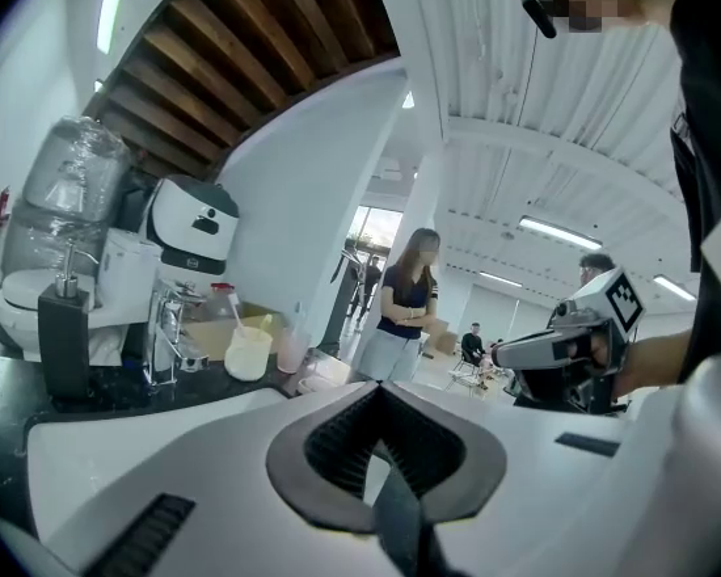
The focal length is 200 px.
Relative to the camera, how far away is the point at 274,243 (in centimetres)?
118.4

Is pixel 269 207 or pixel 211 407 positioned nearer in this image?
pixel 211 407

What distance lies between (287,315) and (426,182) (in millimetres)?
1735

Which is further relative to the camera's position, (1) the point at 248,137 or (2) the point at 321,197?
(1) the point at 248,137

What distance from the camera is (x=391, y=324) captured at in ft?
4.013

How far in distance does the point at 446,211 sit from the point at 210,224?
336.4 centimetres

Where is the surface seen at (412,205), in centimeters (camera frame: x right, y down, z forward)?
(49.2, -80.5, 177.8)

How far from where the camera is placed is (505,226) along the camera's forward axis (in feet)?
9.017

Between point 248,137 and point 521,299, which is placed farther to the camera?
point 521,299

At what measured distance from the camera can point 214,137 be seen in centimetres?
132.2

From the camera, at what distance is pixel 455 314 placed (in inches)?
175.39

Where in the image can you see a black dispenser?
[62, 338]

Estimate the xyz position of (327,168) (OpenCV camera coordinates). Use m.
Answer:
(-0.216, -0.744, 1.115)

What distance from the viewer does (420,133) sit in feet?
4.954

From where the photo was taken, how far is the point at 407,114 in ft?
6.385

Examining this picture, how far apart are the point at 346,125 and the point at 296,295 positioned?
117.9 centimetres

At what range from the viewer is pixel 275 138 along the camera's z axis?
1.432 m

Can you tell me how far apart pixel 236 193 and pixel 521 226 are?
12.478 ft
